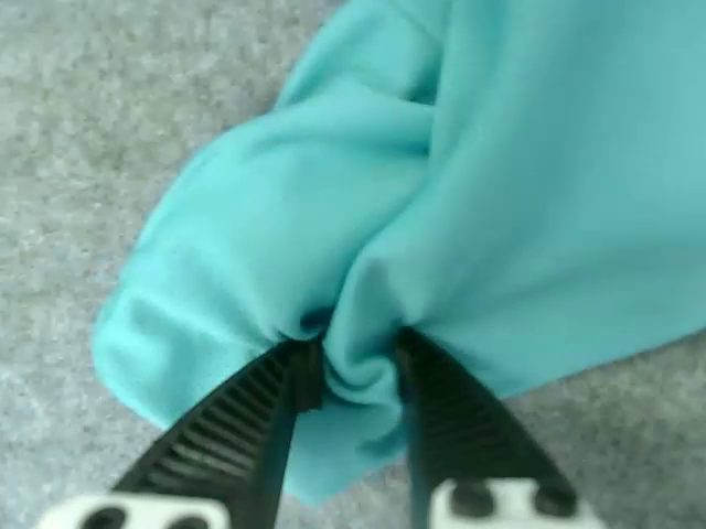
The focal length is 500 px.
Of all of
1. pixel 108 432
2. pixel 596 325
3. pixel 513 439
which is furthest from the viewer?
pixel 108 432

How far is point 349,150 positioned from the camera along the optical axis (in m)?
0.108

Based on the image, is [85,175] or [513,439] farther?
[85,175]

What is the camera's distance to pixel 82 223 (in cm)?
12.8

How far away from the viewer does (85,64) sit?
120 mm

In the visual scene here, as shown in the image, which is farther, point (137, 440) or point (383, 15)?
point (137, 440)

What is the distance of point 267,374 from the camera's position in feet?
0.353

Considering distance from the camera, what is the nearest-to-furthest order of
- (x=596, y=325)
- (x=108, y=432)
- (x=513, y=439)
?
(x=513, y=439) < (x=596, y=325) < (x=108, y=432)

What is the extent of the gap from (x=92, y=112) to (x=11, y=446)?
0.318ft

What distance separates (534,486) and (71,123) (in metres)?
0.128

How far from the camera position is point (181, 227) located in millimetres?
108

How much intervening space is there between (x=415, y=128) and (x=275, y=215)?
3.5 centimetres

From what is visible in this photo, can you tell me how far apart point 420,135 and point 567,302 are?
51 millimetres

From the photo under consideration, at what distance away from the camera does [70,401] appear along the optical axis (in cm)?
13.8

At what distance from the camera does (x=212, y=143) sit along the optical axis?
0.111 meters

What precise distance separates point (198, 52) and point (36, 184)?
5.3cm

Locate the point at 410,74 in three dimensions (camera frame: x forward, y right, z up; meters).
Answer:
(0.108, 0.013, 0.041)

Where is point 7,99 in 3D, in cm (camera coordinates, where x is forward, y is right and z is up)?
(12.3, -8.5, 4.1)

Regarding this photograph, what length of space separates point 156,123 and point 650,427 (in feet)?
0.484

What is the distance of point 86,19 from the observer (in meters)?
0.118

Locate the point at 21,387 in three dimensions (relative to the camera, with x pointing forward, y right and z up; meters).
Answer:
(0.138, -0.091, -0.034)

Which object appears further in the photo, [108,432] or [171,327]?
[108,432]

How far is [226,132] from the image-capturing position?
4.78 inches
